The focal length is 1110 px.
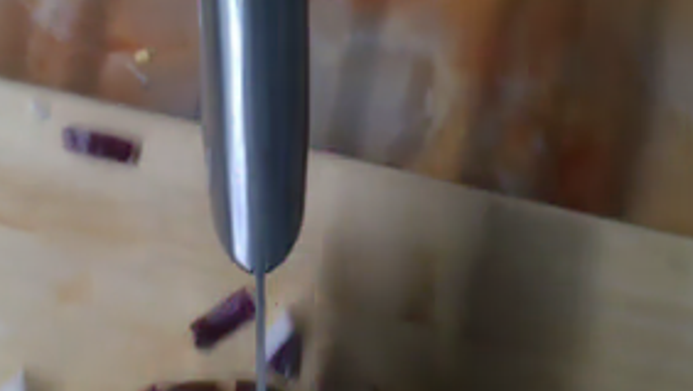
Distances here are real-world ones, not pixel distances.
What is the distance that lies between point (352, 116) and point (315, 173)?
0.026 meters

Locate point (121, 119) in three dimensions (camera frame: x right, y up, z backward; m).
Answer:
(-0.062, 0.021, -0.304)

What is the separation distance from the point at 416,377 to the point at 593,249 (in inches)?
2.33

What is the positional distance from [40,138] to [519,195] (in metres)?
0.137

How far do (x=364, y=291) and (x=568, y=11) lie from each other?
103 mm

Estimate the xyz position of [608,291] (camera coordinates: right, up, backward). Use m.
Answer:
(0.070, -0.026, -0.305)

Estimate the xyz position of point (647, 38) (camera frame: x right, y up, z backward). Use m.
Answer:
(0.087, 0.046, -0.327)

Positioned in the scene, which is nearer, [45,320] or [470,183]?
[45,320]

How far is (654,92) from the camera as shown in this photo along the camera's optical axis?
1.070 ft

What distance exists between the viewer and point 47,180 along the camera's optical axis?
11.88 inches

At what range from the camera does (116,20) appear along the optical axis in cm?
32.3

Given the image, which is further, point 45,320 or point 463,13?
point 463,13

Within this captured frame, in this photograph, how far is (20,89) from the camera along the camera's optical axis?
0.304 metres

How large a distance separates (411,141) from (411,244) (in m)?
0.034

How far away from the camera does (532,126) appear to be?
324mm

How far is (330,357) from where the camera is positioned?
302 millimetres

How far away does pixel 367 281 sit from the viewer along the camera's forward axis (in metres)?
0.303

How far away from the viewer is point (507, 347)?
0.303 m

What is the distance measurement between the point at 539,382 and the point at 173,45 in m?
0.140

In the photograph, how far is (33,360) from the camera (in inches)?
11.75
